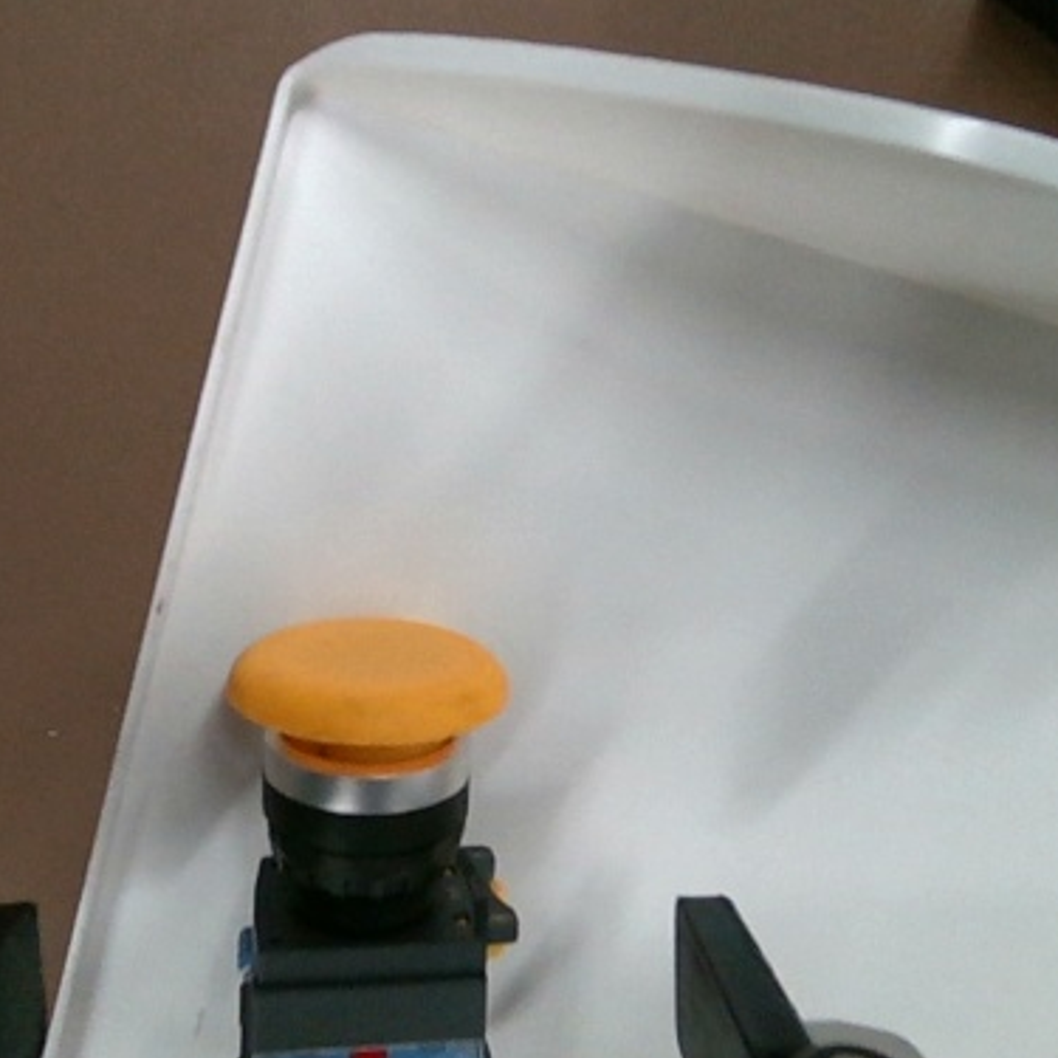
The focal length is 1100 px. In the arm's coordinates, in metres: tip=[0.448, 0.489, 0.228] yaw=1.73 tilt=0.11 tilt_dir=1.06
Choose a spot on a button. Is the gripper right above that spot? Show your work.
Button: at (362, 802)
Where the gripper would land: (358, 918)
Gap right in the picture ≈ 0.000 m
Gap up in the picture ≈ 0.026 m
Picture right, in the arm's axes = (cos(yaw), sin(yaw)) = (cos(1.73), sin(1.73)) = (-0.159, 0.987)
Picture up, in the arm's axes = (-sin(yaw), cos(yaw)) = (-0.987, -0.159)
Move = gap right × picture right + gap up × picture up = 0.000 × (-0.159, 0.987) + 0.026 × (-0.987, -0.159) = (-0.026, -0.004) m
New position = tip + move = (0.448, 0.489) + (-0.026, -0.004) = (0.422, 0.485) m
Distance to move = √((-0.026)² + (-0.004)²) = 0.026 m
Lined up (within 0.02 m)? 0.026 ≥ 0.02, so no
